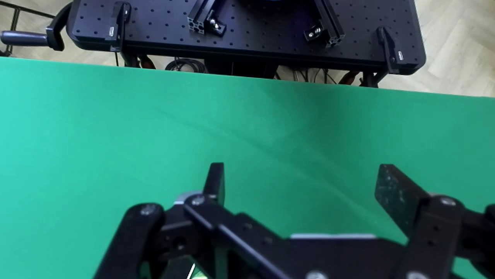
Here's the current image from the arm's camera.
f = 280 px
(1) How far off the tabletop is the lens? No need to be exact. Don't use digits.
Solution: Forty-four centimetres.
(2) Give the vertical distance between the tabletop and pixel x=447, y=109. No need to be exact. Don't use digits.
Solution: Zero centimetres.
